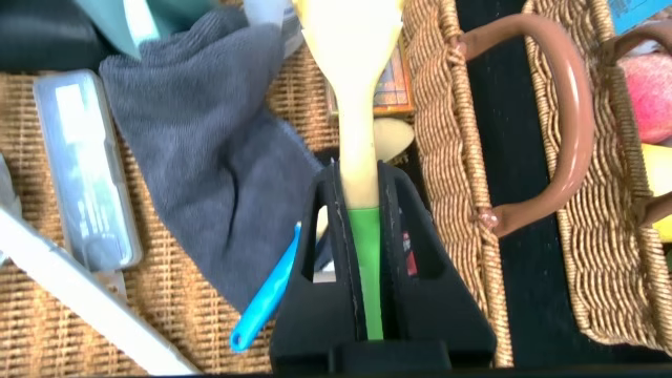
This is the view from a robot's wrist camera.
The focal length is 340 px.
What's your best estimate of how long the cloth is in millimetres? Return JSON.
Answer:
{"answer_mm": 128}
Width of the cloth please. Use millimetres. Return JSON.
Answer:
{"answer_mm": 91}
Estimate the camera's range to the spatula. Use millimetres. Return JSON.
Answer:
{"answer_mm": 103}
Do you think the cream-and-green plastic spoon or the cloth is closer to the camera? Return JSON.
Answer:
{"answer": "cream-and-green plastic spoon"}
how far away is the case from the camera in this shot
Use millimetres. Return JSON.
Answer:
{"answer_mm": 203}
